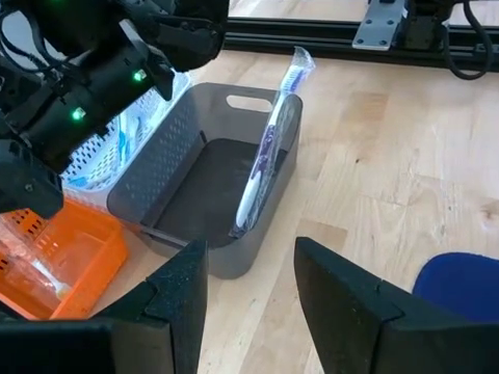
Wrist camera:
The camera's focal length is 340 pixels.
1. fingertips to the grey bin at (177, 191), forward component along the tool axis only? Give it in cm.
28.4 cm
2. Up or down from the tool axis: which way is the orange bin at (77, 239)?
down
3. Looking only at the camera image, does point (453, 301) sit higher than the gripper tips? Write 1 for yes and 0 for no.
0
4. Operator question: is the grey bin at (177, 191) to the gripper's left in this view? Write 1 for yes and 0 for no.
1
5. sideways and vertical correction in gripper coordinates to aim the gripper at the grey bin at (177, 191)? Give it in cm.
left: 6.0 cm, then down: 8.4 cm
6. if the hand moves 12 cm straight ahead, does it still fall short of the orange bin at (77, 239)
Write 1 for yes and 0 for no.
1
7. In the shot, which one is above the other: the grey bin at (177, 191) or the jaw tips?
the grey bin at (177, 191)
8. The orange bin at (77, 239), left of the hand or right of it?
left
